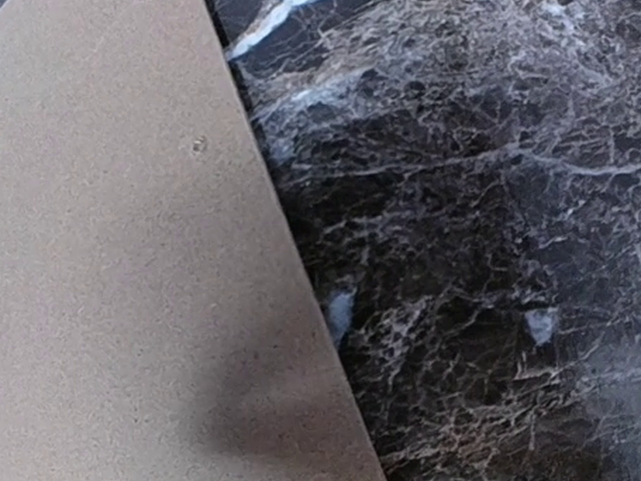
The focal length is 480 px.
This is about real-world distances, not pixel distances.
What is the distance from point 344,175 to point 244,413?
62 millimetres

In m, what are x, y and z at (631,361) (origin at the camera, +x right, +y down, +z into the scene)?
(0.069, 0.026, 0.089)

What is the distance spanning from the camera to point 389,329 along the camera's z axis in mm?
105

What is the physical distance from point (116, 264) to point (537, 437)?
116mm

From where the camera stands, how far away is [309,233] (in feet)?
0.37

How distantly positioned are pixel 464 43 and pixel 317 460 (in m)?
0.10

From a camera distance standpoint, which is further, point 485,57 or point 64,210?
point 64,210

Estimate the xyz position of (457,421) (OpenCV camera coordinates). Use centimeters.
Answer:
(3.0, 4.0, 9.9)

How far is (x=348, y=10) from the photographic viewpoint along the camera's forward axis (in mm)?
115

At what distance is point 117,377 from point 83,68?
0.10 m

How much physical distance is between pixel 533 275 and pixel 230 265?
71mm

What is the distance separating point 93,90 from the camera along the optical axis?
5.30 inches

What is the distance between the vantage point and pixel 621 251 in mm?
93

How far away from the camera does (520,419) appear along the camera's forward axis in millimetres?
95

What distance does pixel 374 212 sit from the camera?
0.356 feet

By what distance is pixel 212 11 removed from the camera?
0.13m

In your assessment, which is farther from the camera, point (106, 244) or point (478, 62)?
point (106, 244)

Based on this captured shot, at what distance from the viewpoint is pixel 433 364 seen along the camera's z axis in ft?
0.33

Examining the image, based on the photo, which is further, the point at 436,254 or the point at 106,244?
the point at 106,244

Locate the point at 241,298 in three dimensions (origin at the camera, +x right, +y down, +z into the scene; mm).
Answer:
(-19, 14, 115)

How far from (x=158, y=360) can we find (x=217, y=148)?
5.7cm
